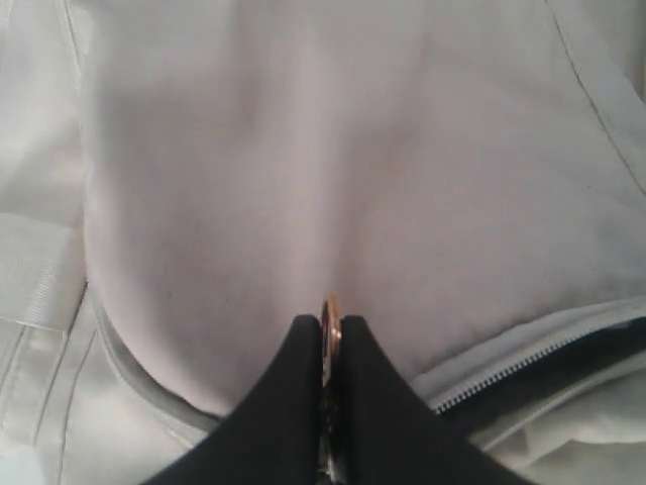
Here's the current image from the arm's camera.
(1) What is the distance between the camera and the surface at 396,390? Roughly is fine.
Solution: 8cm
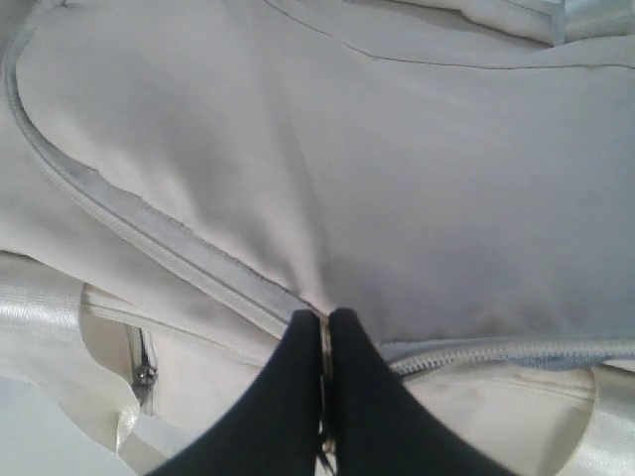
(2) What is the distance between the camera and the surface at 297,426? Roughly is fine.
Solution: 7cm
